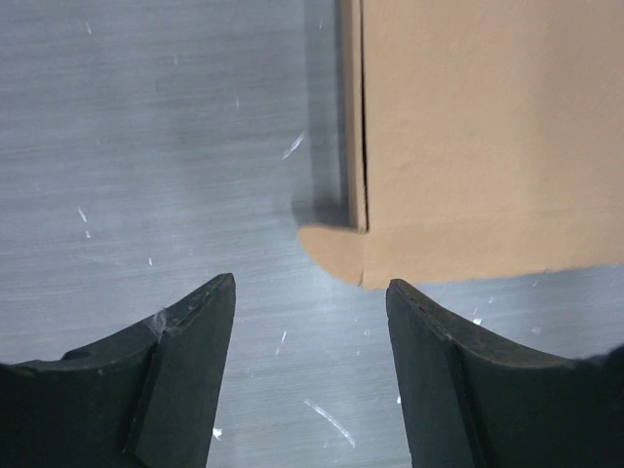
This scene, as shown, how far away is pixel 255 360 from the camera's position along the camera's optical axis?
0.36 metres

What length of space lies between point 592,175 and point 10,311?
491mm

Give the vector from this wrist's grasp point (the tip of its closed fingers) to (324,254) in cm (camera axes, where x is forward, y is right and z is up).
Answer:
(12.8, 1.1, 0.3)

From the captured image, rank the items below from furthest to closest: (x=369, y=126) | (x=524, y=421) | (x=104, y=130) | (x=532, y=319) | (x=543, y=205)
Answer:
(x=532, y=319) → (x=104, y=130) → (x=543, y=205) → (x=369, y=126) → (x=524, y=421)

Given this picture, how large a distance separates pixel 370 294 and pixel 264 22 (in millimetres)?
244

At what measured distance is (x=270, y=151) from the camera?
31.5 centimetres

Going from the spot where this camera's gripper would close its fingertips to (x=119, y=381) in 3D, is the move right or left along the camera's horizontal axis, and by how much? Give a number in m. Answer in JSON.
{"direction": "left", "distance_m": 0.030}

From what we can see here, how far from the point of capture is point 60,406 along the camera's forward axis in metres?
0.05

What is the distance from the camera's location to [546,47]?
0.26 m

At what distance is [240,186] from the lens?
0.32 meters

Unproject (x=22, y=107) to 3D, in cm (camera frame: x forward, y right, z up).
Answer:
(29.5, -22.7, 10.0)

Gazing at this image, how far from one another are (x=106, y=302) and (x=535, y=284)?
1.308ft

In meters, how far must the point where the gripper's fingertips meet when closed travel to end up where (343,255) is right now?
0.13

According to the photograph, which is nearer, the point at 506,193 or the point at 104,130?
the point at 506,193

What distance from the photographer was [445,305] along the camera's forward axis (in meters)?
0.36

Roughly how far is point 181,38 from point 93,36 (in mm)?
66

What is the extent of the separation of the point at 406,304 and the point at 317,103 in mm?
230

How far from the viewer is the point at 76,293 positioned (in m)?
0.34

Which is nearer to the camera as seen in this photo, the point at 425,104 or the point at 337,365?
the point at 425,104

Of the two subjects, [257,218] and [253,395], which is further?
[253,395]

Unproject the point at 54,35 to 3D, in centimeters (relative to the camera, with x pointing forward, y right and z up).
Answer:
(28.4, -19.5, 15.1)

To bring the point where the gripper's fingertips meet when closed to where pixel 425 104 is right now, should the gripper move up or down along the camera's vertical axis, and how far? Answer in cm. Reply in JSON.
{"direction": "up", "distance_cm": 10.5}

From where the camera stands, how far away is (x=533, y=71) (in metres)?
0.26

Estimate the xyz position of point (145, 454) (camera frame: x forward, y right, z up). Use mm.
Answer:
(76, -34, -44)

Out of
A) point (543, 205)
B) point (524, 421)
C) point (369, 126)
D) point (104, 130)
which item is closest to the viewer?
point (524, 421)

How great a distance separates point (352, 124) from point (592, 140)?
17.2 centimetres

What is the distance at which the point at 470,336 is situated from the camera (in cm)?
8.7
